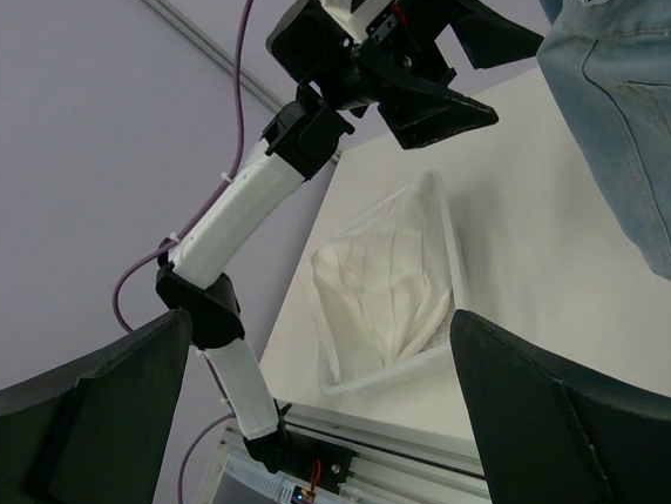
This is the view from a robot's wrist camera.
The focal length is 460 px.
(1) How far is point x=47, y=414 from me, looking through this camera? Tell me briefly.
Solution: 0.072 m.
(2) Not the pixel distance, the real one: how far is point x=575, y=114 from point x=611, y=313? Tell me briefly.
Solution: ~0.270 m
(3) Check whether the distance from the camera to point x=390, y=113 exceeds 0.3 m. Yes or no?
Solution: Yes
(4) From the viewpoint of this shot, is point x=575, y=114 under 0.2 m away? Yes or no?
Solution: No
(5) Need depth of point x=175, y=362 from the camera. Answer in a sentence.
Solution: The camera is 0.133 m from point x=175, y=362.
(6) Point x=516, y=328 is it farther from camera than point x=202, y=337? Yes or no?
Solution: Yes
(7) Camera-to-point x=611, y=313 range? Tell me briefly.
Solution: About 0.558 m from the camera.
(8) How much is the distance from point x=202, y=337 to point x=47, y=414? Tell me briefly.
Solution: About 0.501 m apart.
